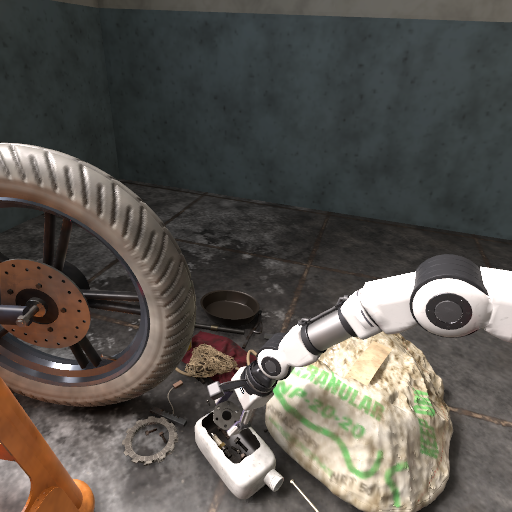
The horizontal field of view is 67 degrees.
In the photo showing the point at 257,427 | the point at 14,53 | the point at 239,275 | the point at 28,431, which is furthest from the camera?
the point at 14,53

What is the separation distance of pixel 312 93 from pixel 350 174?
46.2 centimetres

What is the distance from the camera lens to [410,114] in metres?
1.854

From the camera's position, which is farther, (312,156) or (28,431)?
(312,156)

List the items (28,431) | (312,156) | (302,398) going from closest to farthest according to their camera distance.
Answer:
(28,431)
(302,398)
(312,156)

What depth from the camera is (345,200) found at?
2139mm

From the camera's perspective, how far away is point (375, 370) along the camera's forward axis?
0.865 meters

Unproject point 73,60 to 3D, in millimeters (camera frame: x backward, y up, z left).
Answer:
(-1975, 1009, 942)

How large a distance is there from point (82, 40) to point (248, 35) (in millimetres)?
878

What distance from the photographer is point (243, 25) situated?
189.9cm

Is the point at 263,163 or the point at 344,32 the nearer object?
the point at 344,32

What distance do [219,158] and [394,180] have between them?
98.9 cm

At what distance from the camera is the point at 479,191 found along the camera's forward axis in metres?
1.914

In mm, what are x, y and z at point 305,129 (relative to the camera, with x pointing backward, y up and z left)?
(-2032, 672, -263)

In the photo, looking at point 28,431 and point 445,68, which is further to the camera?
point 445,68

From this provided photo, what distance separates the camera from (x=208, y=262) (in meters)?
1.614

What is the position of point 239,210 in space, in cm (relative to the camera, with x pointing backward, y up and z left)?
(-214.2, 25.5, 9.2)

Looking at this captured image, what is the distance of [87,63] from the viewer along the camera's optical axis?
2070mm

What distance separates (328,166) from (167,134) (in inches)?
38.35

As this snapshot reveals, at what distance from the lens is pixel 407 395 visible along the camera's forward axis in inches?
33.22

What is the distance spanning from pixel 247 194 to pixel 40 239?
112.6 centimetres

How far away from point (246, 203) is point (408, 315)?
5.802 ft

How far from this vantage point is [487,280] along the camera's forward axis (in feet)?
1.633
